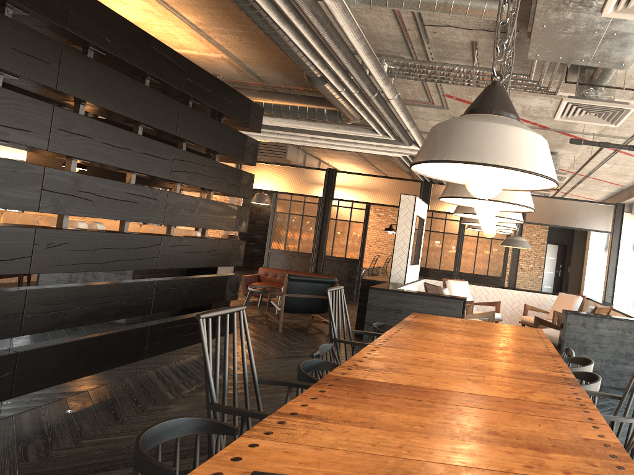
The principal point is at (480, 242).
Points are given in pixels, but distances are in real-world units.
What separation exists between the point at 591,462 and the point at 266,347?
17.3 ft

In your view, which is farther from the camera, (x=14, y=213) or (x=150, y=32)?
(x=150, y=32)

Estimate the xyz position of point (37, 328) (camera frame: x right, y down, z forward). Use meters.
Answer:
(-2.83, 0.55, 3.29)

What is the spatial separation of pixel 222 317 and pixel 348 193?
523 cm

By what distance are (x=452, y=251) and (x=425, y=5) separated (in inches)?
334

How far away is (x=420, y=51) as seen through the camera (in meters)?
4.58

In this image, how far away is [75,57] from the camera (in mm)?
3321

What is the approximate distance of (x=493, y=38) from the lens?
13.5 feet

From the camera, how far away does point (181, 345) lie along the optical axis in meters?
4.90

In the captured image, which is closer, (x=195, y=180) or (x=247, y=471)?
(x=247, y=471)

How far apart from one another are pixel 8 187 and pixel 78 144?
1.85 feet

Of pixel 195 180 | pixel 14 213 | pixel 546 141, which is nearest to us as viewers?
pixel 546 141

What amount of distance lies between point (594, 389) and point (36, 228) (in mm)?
3546

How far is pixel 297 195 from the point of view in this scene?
10.6m

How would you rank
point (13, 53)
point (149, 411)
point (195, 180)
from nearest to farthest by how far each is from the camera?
point (13, 53)
point (149, 411)
point (195, 180)

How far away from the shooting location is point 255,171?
10567 mm

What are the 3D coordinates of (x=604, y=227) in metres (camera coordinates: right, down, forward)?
(2.50, -0.30, 10.38)

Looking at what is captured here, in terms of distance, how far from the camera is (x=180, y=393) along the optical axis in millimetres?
4057

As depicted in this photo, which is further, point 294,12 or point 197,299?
point 197,299

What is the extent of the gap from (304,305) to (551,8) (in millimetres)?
5578

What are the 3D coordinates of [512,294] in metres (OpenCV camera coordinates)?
(0.61, 0.97, 9.63)

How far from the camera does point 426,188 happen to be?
10478 millimetres

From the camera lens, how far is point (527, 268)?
15153 mm
